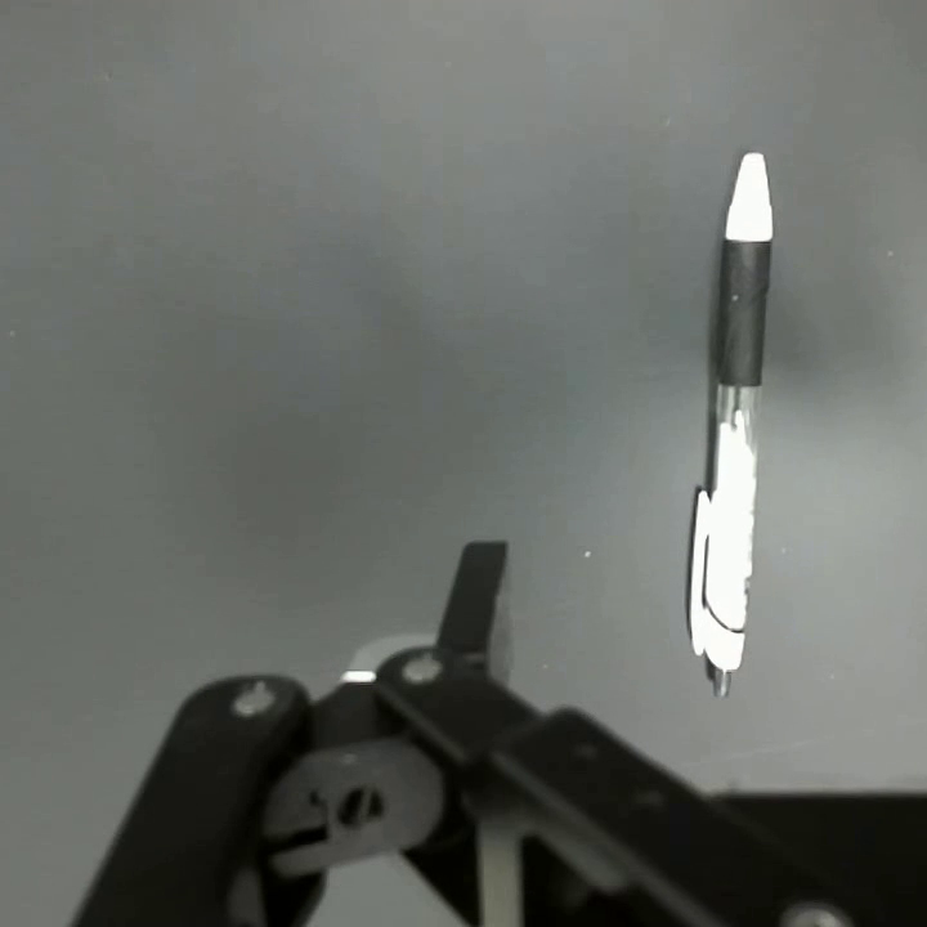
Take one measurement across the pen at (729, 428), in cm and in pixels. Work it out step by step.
Physical size ~ 14.0 cm
Edges: (713, 689), (746, 155)
Size in the image = sqrt((746 - 713)**2 + (689 - 155)**2) = 535 px
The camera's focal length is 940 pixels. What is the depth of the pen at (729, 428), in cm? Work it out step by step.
Distance = focal length * physical size / size in the image = 940 * 14.0 / 535 = 24.6 cm
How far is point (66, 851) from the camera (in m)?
0.277
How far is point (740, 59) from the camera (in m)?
0.219
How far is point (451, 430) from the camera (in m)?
0.243
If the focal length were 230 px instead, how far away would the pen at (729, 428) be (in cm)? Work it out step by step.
Distance = focal length * physical size / size in the image = 230 * 14.0 / 535 = 6.0 cm
